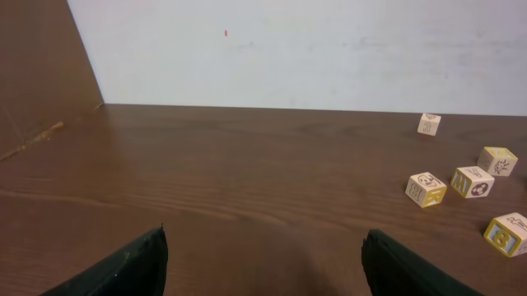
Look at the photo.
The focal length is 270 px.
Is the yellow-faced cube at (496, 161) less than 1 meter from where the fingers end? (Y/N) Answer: Y
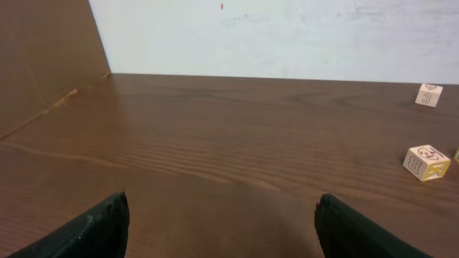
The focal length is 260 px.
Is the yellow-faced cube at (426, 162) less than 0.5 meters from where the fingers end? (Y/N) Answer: Y
